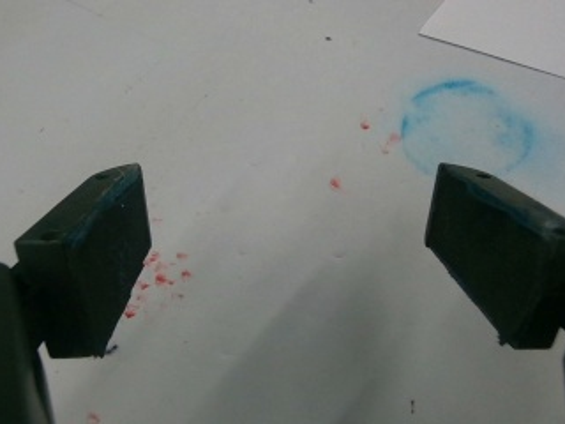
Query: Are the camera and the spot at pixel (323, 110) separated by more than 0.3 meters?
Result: no
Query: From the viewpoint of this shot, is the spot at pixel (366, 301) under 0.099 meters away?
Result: no
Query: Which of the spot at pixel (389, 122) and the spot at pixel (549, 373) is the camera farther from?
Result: spot at pixel (389, 122)
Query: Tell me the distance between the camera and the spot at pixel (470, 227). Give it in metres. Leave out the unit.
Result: 0.088
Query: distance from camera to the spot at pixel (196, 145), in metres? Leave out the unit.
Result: 0.173
